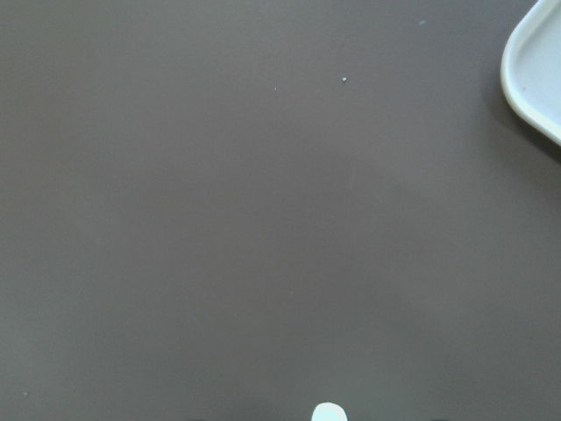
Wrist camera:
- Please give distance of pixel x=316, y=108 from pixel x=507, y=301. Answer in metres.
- Just about 0.154m.
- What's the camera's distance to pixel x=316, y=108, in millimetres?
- I'd say 248mm.
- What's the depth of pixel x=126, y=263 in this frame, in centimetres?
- I'd say 28.6cm.
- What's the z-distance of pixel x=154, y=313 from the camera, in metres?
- The depth is 0.280m.
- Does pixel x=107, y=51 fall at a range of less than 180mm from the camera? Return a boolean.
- False
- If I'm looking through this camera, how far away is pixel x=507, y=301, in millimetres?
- 220mm from the camera.
